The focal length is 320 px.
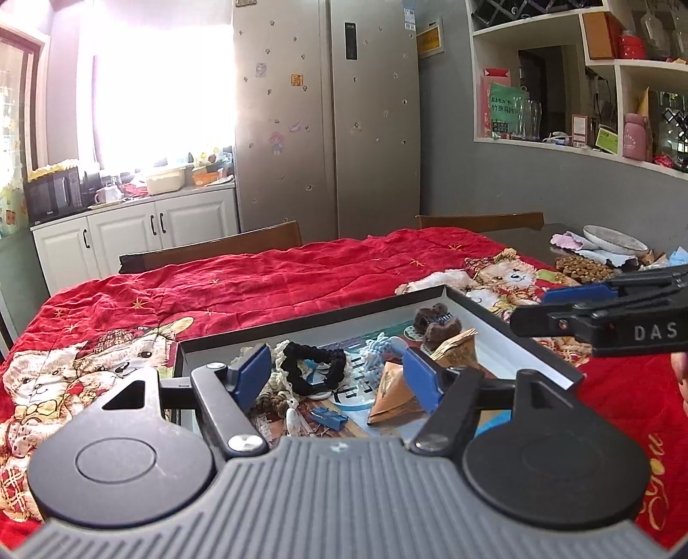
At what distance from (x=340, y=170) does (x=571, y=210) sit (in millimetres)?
996

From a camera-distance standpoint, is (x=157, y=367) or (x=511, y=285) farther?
(x=511, y=285)

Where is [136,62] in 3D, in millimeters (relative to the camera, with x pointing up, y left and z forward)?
(1433, 1384, 1480)

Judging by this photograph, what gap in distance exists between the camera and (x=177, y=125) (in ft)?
5.761

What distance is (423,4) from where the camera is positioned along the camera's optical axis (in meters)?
1.227

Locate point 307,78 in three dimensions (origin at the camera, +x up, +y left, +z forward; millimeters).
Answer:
(856, 146, 1217)

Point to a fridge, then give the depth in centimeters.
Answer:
(326, 115), 131.1 centimeters

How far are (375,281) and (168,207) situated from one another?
1.482 meters

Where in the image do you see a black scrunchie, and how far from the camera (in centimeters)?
(316, 372), 28.1 centimeters

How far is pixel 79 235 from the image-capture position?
53.70 inches

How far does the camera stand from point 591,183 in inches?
30.17

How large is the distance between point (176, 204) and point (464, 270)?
5.086 ft

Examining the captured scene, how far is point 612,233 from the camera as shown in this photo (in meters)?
0.668

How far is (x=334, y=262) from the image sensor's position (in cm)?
56.8

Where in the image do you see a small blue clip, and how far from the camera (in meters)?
[328,418], 0.232 meters

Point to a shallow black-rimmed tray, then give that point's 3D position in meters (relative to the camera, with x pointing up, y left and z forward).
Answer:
(344,310), at (-0.040, -0.003, 0.343)

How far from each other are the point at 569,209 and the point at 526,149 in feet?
0.960

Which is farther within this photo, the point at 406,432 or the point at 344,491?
the point at 406,432

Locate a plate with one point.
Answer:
(615, 239)

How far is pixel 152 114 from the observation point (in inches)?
65.84

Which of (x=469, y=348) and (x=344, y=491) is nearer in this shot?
(x=344, y=491)

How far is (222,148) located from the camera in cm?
174.8
